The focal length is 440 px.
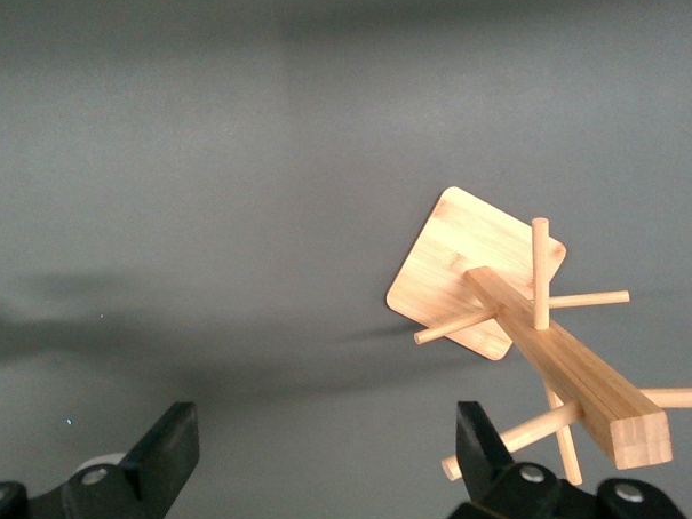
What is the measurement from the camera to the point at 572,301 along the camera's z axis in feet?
1.21

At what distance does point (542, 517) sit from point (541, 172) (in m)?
0.47

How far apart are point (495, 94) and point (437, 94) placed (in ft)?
0.21

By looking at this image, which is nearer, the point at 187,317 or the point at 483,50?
the point at 483,50

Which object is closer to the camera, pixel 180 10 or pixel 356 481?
pixel 180 10

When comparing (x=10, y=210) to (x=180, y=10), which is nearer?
(x=180, y=10)

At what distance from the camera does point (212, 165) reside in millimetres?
520

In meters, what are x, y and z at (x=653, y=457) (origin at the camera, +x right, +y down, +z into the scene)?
(0.138, 0.089, 0.196)

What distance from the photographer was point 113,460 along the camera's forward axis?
596 mm

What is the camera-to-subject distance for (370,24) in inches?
18.98

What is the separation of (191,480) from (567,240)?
57.4 centimetres

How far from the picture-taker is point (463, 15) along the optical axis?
47.5cm

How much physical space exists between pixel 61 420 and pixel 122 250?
0.26 metres

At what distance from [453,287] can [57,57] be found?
53.1 centimetres

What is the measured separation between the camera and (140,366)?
571 millimetres

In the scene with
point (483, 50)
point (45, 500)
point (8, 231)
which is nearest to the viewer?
point (45, 500)

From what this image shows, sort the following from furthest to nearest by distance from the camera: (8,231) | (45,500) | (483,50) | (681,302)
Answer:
(8,231) > (681,302) > (483,50) > (45,500)

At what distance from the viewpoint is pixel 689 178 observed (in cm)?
48.9

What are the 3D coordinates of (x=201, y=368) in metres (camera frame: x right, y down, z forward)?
(-0.185, 0.140, 0.566)

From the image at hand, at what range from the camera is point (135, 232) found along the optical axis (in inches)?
21.26

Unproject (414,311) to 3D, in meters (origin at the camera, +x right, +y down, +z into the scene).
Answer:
(0.082, 0.062, 0.527)

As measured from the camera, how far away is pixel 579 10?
46.7 cm

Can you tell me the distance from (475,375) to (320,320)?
7.97 inches
